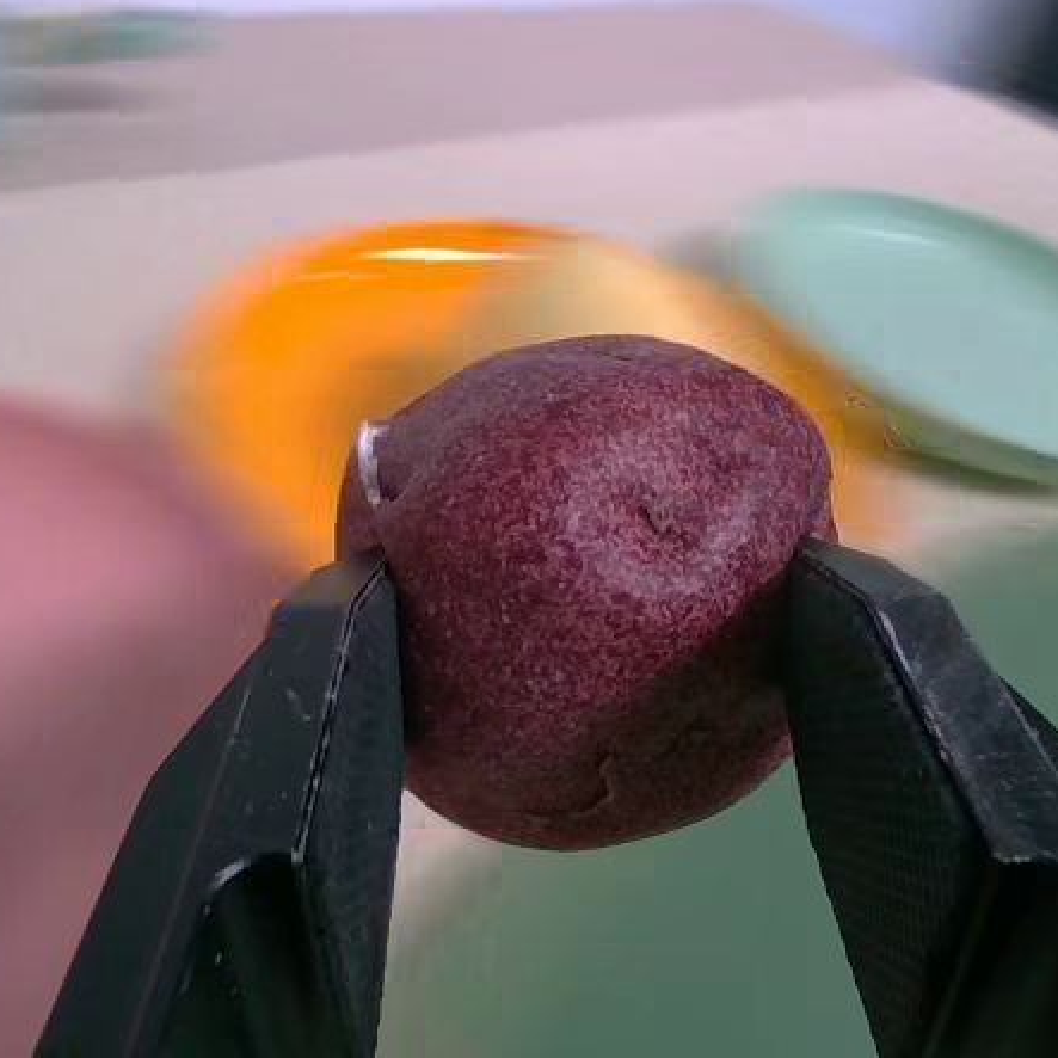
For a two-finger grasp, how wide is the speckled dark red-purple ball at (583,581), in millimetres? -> 47 mm.
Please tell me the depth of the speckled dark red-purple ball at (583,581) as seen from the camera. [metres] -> 0.087 m.
